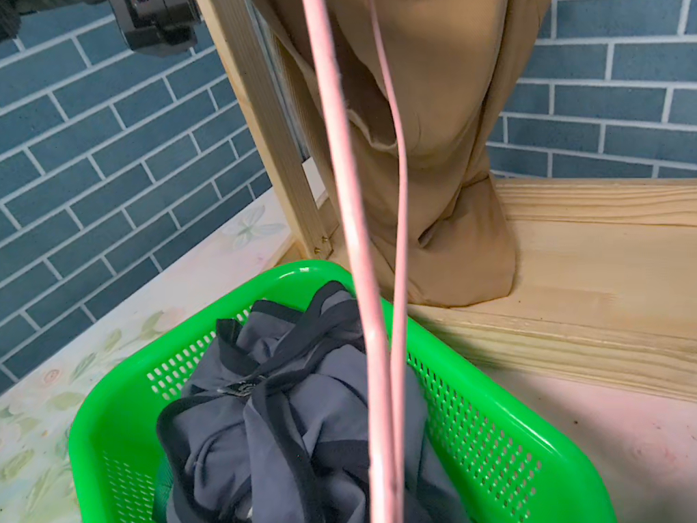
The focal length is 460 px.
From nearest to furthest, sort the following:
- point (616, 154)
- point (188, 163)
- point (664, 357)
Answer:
point (664, 357) < point (616, 154) < point (188, 163)

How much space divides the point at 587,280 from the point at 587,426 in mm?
168

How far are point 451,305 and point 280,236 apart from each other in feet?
1.080

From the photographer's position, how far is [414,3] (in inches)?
14.60

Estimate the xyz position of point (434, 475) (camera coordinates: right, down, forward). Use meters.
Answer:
(0.063, 0.144, 0.316)

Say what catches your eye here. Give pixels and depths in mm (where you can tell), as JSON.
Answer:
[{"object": "pink hanger", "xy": [343, 170]}, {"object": "green basket", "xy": [543, 453], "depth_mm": 263}]

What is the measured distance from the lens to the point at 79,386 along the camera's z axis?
0.579 metres

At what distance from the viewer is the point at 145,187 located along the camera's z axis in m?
0.758

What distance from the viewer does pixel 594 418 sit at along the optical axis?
36.5cm

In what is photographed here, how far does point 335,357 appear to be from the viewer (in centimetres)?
35.2

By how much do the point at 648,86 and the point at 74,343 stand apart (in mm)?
772

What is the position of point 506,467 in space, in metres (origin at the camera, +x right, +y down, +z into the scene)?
(0.108, 0.131, 0.297)

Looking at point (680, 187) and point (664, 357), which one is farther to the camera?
point (680, 187)

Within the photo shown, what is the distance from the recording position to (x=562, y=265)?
50.5cm

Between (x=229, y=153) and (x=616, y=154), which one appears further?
(x=229, y=153)

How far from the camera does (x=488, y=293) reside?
1.632 feet

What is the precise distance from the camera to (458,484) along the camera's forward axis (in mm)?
349

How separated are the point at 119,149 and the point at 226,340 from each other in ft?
1.427
